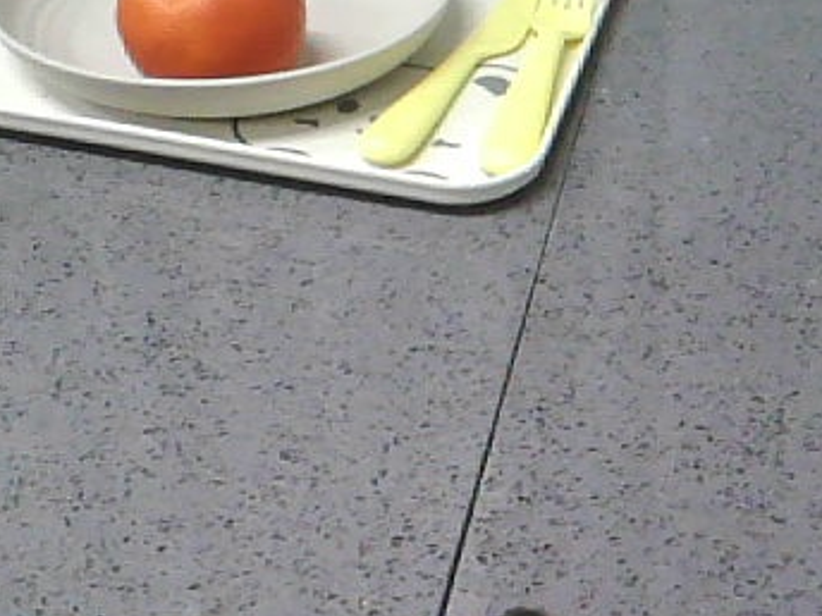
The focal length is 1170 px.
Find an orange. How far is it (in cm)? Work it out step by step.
Pixel: (209, 1)
Endpoints: (118, 3), (304, 3)
Span in the image = 304 - 118 = 186 px
Real span ≈ 7.0 cm
Depth = focal length * real span / span in the image = 1170 * 7.0 / 186 = 44.0 cm
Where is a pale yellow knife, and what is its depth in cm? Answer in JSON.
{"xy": [409, 120], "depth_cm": 46.5}
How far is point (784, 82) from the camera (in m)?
0.511
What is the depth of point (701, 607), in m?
0.308
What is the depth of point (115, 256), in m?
0.414
